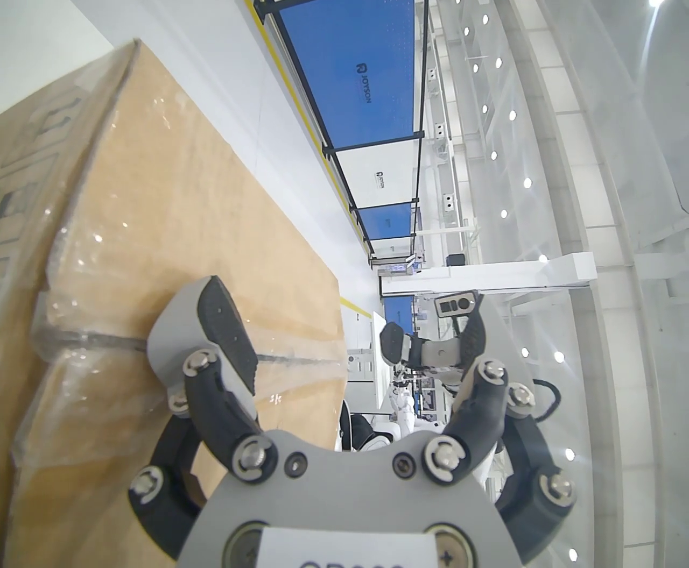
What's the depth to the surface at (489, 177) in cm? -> Approximately 652 centimetres
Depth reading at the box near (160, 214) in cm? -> Approximately 10 centimetres
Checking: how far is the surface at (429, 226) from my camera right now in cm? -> Approximately 668 centimetres
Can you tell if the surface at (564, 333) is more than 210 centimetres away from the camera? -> Yep
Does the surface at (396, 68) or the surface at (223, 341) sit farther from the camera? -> The surface at (396, 68)
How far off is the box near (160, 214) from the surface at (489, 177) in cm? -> Approximately 788 centimetres
